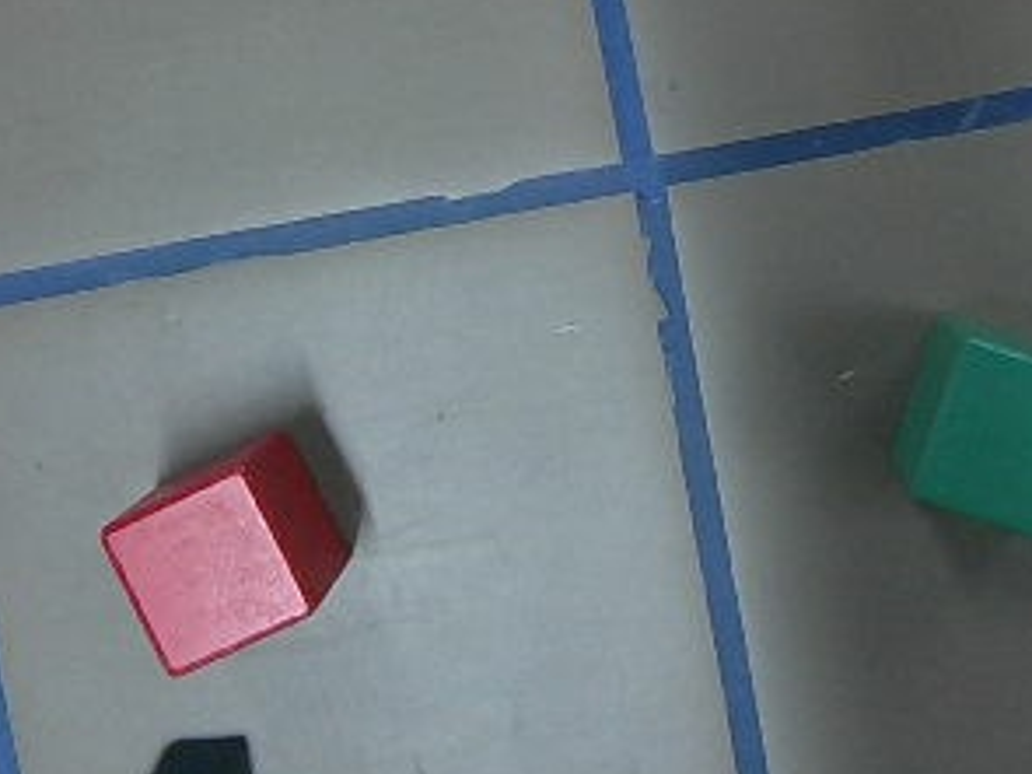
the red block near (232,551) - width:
65 millimetres.
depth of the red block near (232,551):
468 millimetres.
